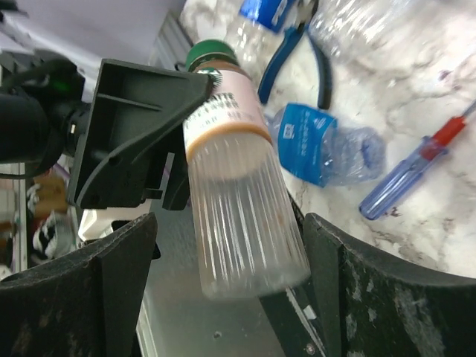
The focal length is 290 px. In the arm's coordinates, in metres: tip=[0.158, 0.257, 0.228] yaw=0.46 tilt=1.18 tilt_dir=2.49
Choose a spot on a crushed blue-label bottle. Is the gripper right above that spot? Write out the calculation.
Crushed blue-label bottle: at (327, 152)
Going straight down, the gripper lands at: (228, 218)
Offset right in the picture ≈ -0.046 m (as if seen from straight overhead; perspective puts the point's pixel right of the landing spot)
Offset up in the picture ≈ 0.064 m
Picture right, in the arm's axes = (cos(yaw), sin(yaw)) = (cos(0.46), sin(0.46)) = (0.896, 0.444)
Picture up, in the arm's axes = (-sin(yaw), cos(yaw)) = (-0.444, 0.896)
Move = offset right * picture right + offset up * picture up = -0.046 * (0.896, 0.444) + 0.064 * (-0.444, 0.896) = (-0.070, 0.037) m
New position = tip + move = (0.158, 0.257) + (-0.070, 0.037) = (0.088, 0.294) m
Length of the move = sqrt((-0.070)^2 + 0.037^2) = 0.079 m
Lined up (within 0.02 m)? 0.079 >= 0.02, so no
